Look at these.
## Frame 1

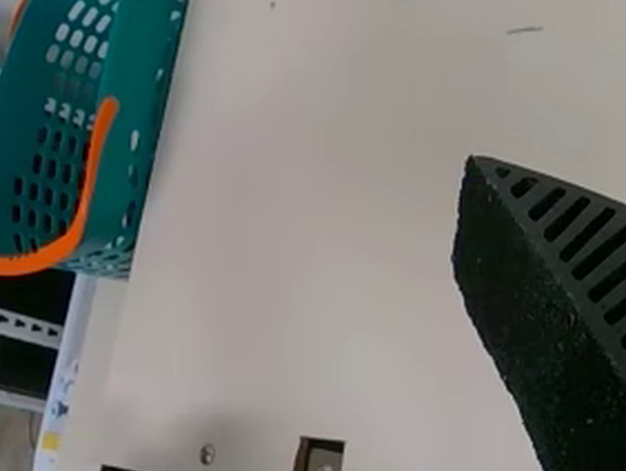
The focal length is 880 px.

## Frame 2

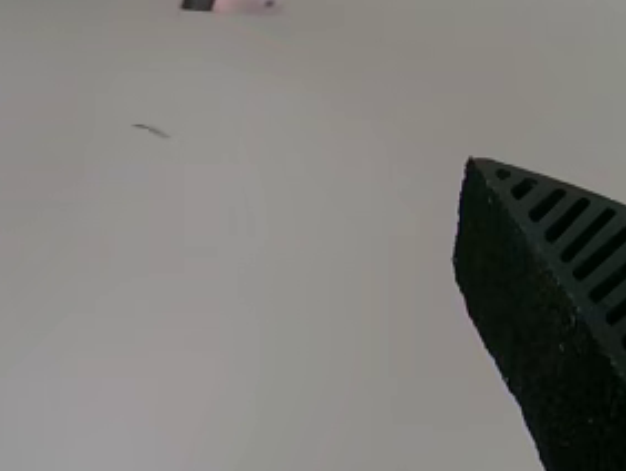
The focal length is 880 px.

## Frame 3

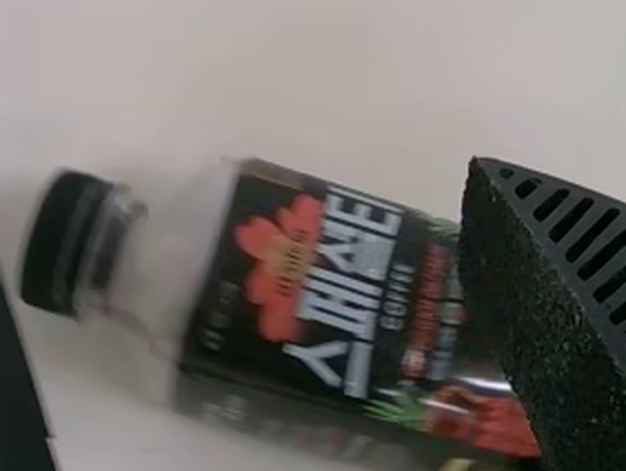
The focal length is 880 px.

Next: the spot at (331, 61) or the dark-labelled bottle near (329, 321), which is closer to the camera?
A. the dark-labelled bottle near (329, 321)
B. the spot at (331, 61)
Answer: A
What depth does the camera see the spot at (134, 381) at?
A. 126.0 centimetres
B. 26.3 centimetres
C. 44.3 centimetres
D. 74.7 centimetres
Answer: B
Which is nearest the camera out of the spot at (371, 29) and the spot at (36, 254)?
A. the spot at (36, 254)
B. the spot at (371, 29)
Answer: A
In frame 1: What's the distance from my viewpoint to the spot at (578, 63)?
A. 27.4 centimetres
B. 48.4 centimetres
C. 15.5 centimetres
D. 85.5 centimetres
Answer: B
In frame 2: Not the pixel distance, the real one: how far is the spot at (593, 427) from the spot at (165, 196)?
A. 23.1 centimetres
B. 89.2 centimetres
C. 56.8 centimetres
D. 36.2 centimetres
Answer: D
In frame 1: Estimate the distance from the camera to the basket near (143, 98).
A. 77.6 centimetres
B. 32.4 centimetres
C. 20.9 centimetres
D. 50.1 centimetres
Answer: A
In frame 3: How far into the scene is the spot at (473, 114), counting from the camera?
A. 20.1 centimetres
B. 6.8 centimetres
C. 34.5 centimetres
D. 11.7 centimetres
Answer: C
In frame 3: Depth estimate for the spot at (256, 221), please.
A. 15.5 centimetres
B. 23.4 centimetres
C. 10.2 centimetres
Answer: B
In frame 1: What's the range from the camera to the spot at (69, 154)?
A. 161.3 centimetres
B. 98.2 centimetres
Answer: B
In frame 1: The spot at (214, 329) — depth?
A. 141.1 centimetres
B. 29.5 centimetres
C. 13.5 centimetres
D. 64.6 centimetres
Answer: D
